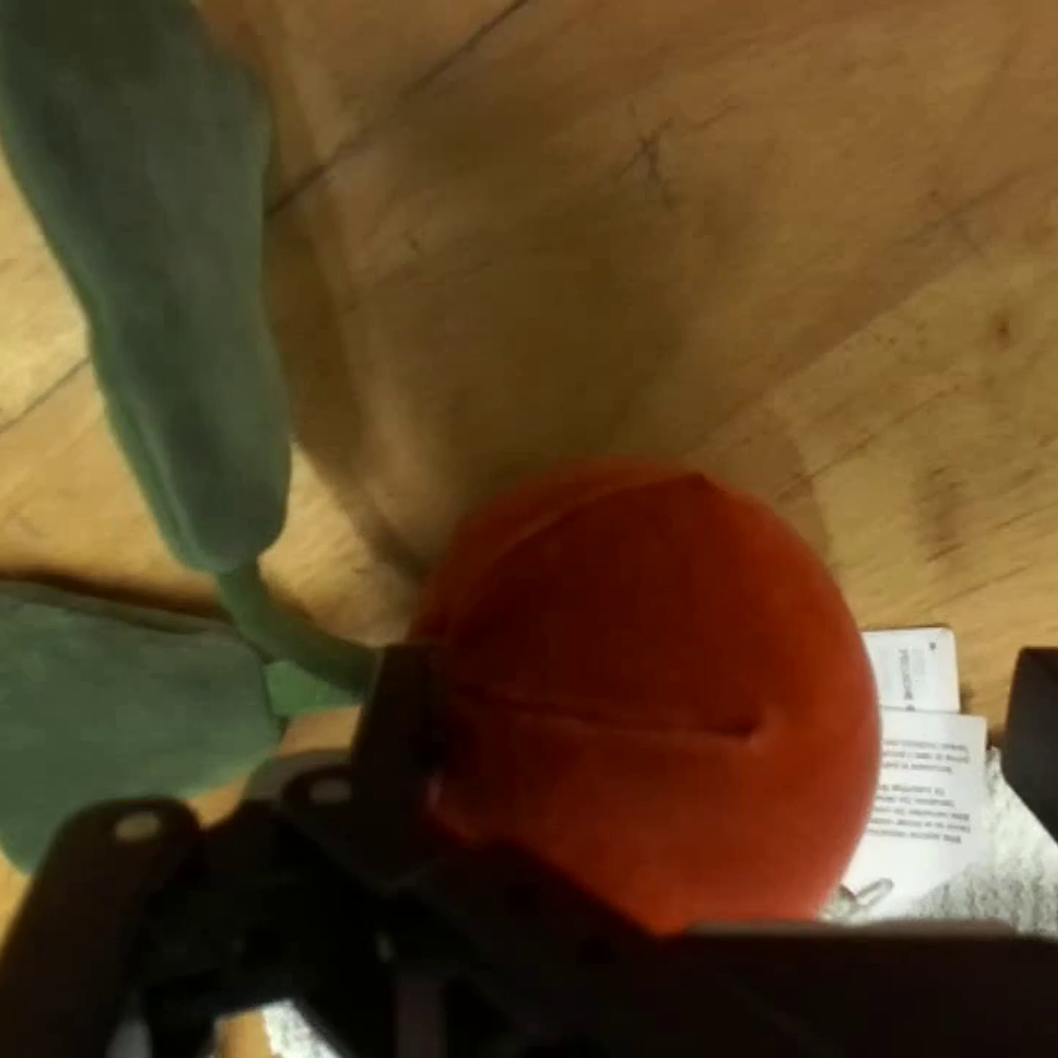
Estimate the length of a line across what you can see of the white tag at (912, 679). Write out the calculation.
Physical size ≈ 1.6 cm
Edge pixels: (909, 629), (914, 709)
Size in the image = sqrt((914 - 909)^2 + (709 - 629)^2) = 80 px
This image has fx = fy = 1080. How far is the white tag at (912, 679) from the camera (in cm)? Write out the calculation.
Depth = focal length * physical size / size in the image = 1080 * 1.6 / 80 = 21.6 cm
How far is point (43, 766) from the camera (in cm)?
21.7
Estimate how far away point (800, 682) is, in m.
0.15
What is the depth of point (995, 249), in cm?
17.8
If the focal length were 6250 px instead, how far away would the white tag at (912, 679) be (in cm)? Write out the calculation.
Depth = focal length * physical size / size in the image = 6250 * 1.6 / 80 = 125.0 cm
